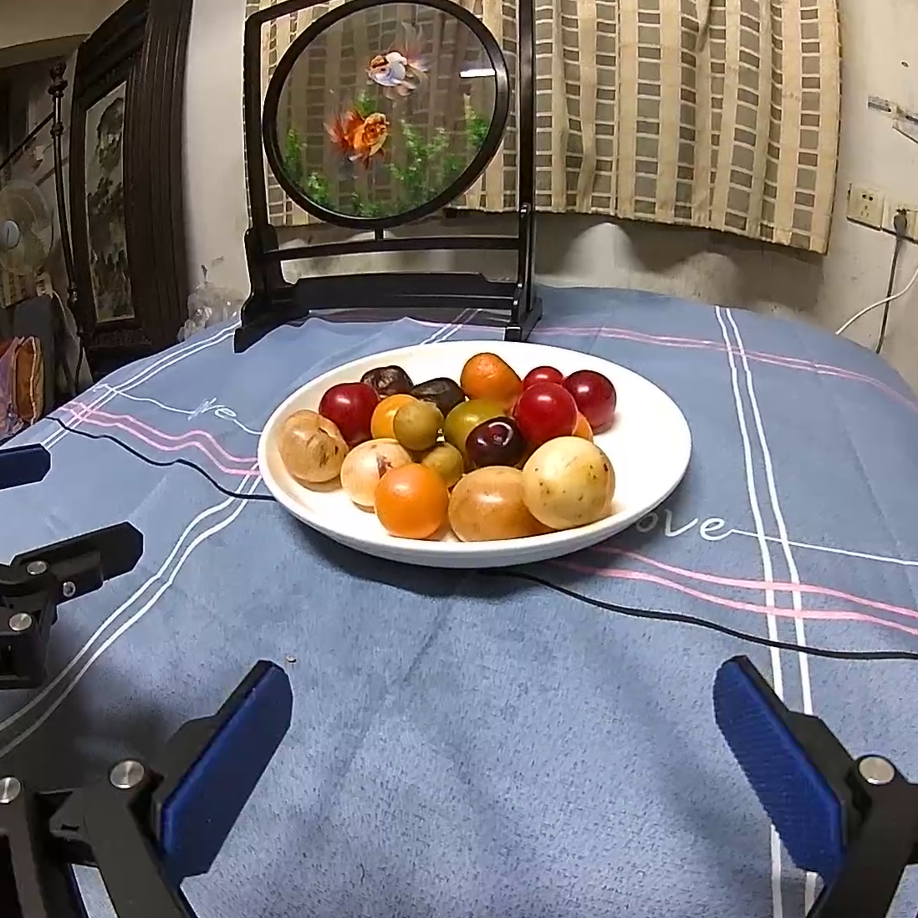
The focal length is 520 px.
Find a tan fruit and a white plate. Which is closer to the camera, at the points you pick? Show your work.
Tan fruit: pixel (567, 482), depth ≈ 20.1 cm
White plate: pixel (656, 465), depth ≈ 27.7 cm
Compare the depths: 20.1 < 27.7
Closer: tan fruit
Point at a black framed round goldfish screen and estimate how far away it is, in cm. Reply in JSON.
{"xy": [385, 104], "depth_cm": 41.6}
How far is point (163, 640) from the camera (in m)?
0.20
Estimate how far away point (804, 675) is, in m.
0.18
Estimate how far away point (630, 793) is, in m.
0.15
